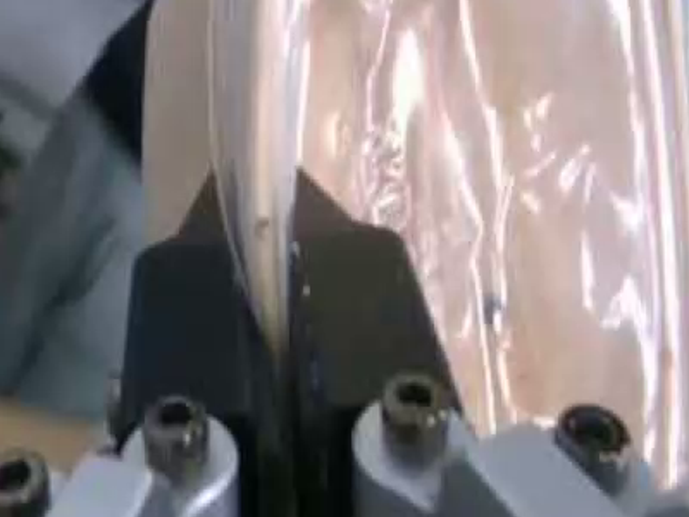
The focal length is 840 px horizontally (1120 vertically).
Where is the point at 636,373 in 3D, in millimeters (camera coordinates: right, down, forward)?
(68, 20, 219)

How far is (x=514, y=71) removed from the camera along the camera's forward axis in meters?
0.21

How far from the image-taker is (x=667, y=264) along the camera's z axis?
0.22 m

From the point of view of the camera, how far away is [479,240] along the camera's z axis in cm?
20.8

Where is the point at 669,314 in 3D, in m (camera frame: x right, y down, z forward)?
(0.076, 0.009, 0.221)

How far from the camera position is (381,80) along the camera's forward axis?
0.19 metres

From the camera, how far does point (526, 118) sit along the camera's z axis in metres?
0.21

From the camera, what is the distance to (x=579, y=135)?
0.707ft

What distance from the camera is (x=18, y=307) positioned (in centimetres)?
111.2

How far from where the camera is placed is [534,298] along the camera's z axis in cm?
21.3

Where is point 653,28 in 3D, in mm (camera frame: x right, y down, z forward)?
(74, -43, 218)

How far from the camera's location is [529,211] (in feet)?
0.70
